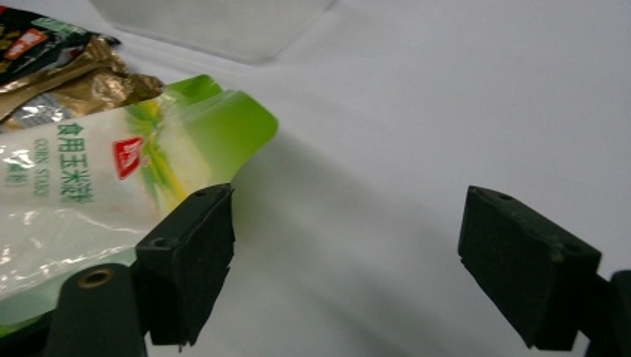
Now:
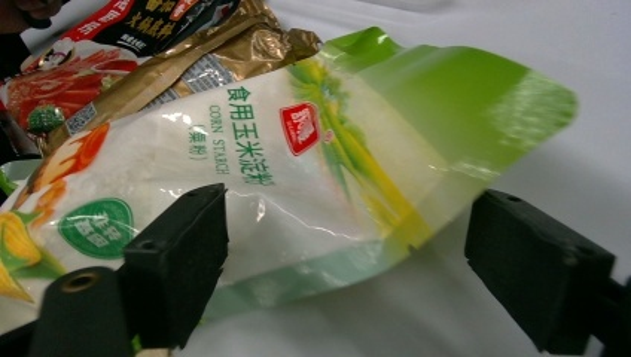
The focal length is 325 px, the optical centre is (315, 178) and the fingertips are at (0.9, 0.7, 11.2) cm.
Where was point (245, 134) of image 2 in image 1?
[73, 163]
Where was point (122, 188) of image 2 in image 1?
out of view
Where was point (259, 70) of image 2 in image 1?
[100, 109]
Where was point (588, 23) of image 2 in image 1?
[356, 78]
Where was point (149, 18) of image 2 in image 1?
out of view
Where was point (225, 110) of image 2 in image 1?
[54, 144]
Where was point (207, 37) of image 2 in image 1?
[46, 78]
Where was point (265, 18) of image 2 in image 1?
[112, 63]
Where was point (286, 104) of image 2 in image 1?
[121, 138]
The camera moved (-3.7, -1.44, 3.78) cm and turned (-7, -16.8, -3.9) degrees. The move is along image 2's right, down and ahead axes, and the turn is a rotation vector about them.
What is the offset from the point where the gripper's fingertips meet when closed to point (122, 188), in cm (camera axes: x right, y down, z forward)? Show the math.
Same point in image 1: out of view, so can't triangulate
Estimated depth ≈ 11.1 cm
Right of the camera = (x − centre x) × depth / focal length = (122 − 315) × 11.1 / 325 = -6.6 cm
Down from the camera = (y − centre y) × depth / focal length = (188 − 178) × 11.1 / 325 = 0.3 cm
From the fingertips = (right, down, depth) − fingertips = (-6.6, 0.3, 11.1) − (0.9, 0.7, 11.2) = (-7.5, -0.4, -0.1) cm
Would the fingertips close on that exact spot? no
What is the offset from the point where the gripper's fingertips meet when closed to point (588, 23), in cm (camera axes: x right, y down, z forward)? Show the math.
Same point in image 1: (356, 78)
Lens distortion: small
Corrected for the turn = (356, 78) rotated by (7, 16.8, 3.9) degrees = (474, 28)
Shift in x = 474 − 588 = -114 px
Pixels from centre = 474 − 315 = 159 px
Depth = (focal length × move right − pixels from centre × move ahead) / shift = (325 × (-3.7) − 159 × 3.78) / (-114) = (-1202.5 − 601.02) / (-114) = -1803.52 / (-114) = 15.8 cm
Right of the camera = (x − centre x) × depth / focal length = (588 − 315) × 15.8 / 325 = 13.3 cm
Down from the camera = (y − centre y) × depth / focal length = (23 − 178) × 15.8 / 325 = -7.5 cm
From the fingertips = (right, down, depth) − fingertips = (13.3, -7.5, 15.8) − (0.9, 0.7, 11.2) = (12.4, -8.2, 4.6) cm
Would the fingertips close on that exact spot? no
